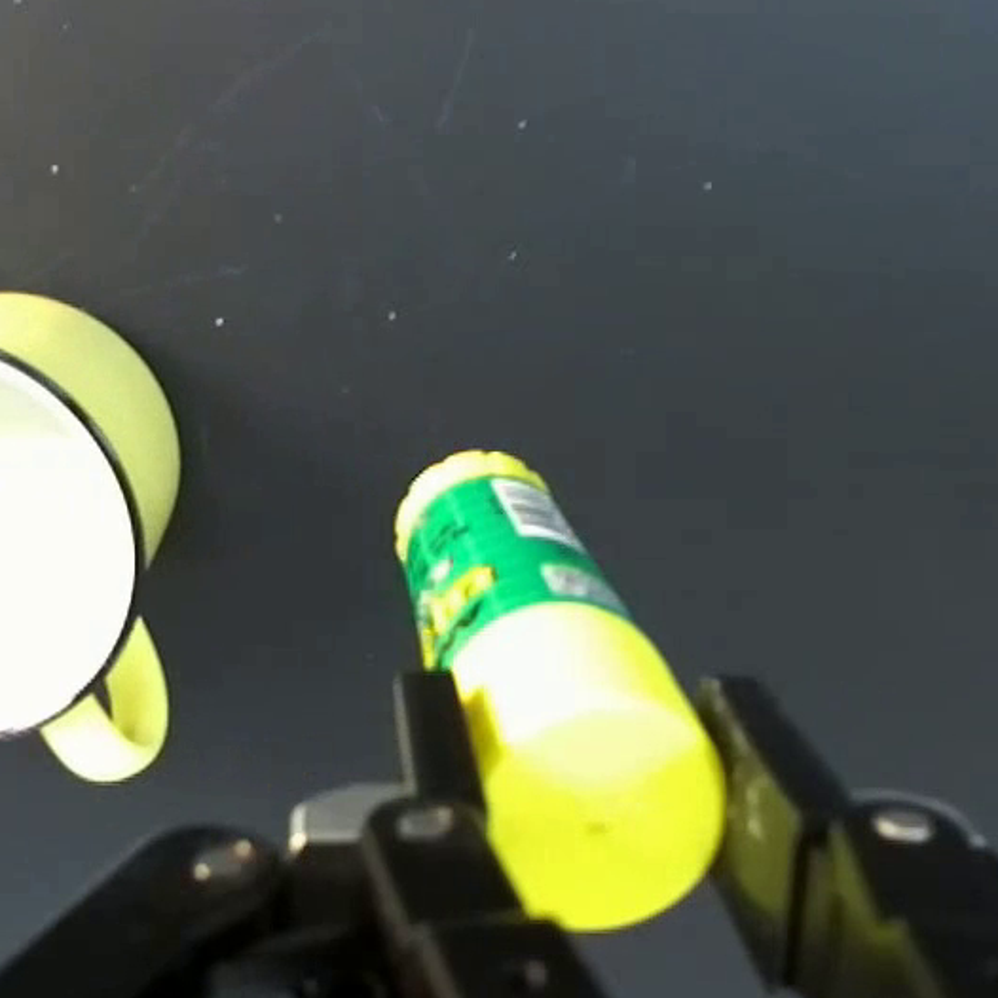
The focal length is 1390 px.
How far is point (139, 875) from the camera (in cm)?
11.8
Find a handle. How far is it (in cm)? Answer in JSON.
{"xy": [109, 740], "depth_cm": 39.9}
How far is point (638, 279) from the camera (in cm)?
36.1
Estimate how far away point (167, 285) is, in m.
0.368
